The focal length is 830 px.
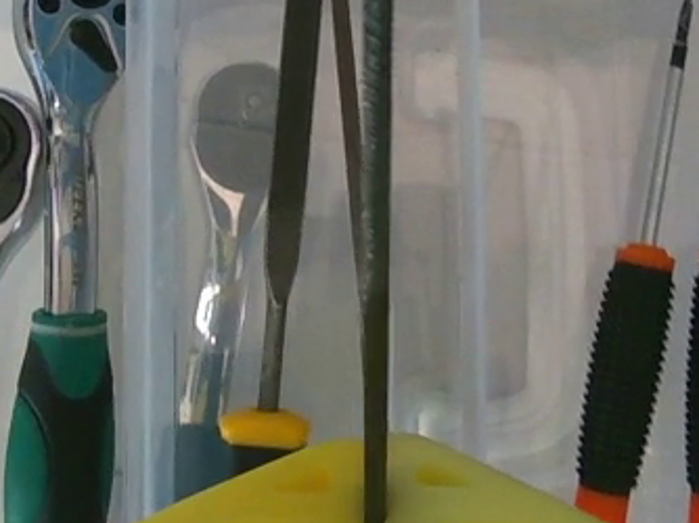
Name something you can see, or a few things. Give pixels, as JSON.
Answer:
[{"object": "file", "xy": [377, 103]}]

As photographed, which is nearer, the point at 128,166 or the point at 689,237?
the point at 128,166

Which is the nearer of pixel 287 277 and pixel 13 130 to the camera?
pixel 287 277

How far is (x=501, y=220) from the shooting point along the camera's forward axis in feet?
0.876

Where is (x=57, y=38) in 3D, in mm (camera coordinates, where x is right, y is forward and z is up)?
(-65, 179, 50)

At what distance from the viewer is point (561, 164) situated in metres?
0.266

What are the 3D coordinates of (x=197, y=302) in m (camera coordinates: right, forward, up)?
(-0.034, 0.187, -0.009)

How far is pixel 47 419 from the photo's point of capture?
181 millimetres

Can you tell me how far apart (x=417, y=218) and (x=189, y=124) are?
10.2 centimetres

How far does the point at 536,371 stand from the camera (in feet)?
0.880

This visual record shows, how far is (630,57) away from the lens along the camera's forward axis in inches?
10.42

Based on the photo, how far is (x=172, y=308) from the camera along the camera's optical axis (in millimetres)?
191

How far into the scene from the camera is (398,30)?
0.870 ft

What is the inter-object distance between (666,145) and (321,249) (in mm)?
151

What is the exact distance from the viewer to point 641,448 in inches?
6.12

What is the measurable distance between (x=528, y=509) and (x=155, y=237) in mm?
131

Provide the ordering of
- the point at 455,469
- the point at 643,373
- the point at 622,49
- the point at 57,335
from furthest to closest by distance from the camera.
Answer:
the point at 622,49, the point at 57,335, the point at 643,373, the point at 455,469
